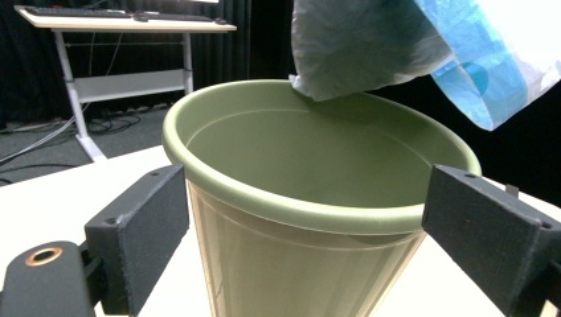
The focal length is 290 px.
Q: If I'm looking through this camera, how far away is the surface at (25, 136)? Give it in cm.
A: 186.4
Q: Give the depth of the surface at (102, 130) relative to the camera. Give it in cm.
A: 206.3
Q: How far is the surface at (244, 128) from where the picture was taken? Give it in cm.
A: 28.0
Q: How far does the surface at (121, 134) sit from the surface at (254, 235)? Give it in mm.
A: 2218
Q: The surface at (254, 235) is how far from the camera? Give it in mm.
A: 142
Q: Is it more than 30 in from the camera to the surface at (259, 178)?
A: No
